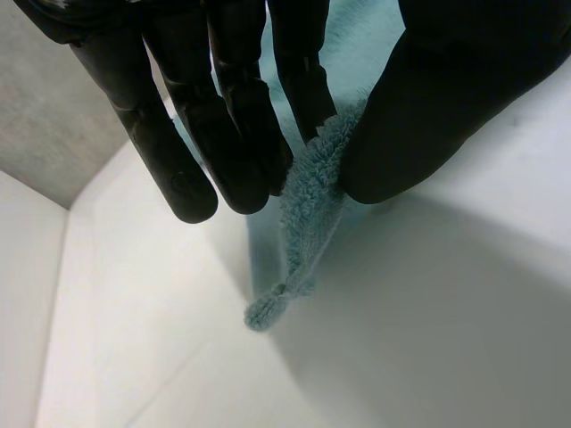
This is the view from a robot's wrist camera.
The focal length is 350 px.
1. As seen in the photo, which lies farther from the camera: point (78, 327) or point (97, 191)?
point (97, 191)
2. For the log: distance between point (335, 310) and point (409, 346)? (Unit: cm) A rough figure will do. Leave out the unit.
3
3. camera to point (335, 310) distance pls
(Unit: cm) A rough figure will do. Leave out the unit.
13
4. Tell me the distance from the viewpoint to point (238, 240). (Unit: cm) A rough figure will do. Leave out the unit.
20
